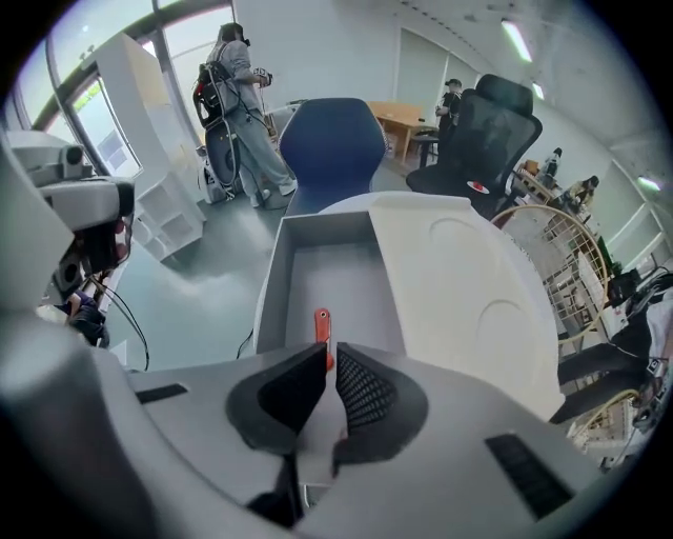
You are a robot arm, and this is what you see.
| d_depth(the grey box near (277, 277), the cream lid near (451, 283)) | 4.5 centimeters |
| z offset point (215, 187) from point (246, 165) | 33.1 centimeters |
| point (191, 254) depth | 115.4 centimeters |
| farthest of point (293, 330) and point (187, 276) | point (187, 276) |
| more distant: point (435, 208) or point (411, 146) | point (411, 146) |
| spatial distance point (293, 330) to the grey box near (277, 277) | 6.3 centimeters |
